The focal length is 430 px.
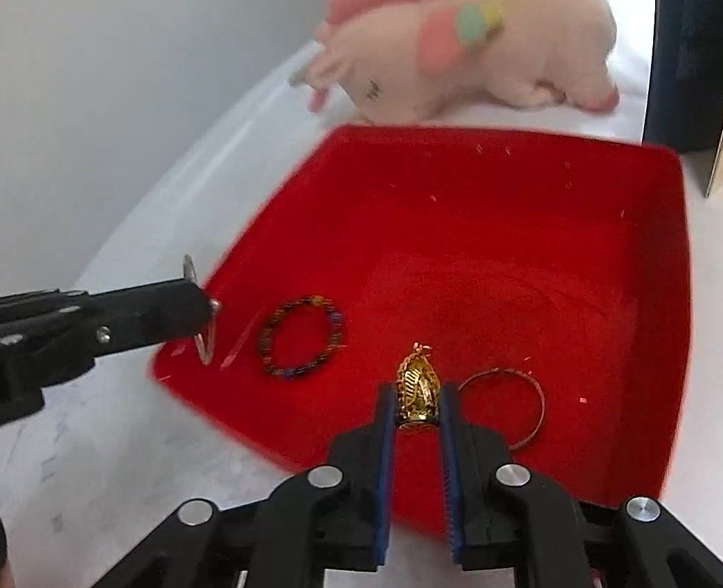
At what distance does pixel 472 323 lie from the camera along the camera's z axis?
251mm

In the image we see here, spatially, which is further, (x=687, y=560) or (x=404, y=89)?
(x=404, y=89)

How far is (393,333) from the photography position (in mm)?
266

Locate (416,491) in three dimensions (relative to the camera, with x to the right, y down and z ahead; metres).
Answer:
(0.026, 0.102, 0.201)

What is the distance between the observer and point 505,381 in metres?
0.220

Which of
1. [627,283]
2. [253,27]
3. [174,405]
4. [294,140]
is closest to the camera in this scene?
[627,283]

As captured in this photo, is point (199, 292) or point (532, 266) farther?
point (532, 266)

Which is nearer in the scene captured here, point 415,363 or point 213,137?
point 415,363

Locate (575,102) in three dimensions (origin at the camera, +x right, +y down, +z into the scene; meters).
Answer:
(0.204, -0.188, 0.344)

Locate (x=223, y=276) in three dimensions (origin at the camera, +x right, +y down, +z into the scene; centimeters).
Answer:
(-8.8, -1.1, 26.0)

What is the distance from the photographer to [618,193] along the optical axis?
235 millimetres

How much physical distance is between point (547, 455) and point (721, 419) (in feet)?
0.330

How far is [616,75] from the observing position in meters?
0.361

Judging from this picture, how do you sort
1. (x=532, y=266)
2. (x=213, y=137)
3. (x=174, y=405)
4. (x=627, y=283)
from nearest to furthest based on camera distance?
(x=627, y=283) → (x=532, y=266) → (x=174, y=405) → (x=213, y=137)

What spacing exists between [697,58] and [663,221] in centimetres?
14.5

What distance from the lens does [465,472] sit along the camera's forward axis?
0.275 ft

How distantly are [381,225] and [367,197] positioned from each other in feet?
0.127

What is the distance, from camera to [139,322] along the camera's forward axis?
12.2 centimetres

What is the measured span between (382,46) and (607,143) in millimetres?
212

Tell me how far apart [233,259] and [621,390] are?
24.2 centimetres

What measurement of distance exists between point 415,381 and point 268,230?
18.7 cm

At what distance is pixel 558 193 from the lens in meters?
0.263

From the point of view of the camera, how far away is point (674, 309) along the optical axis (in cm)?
15.5
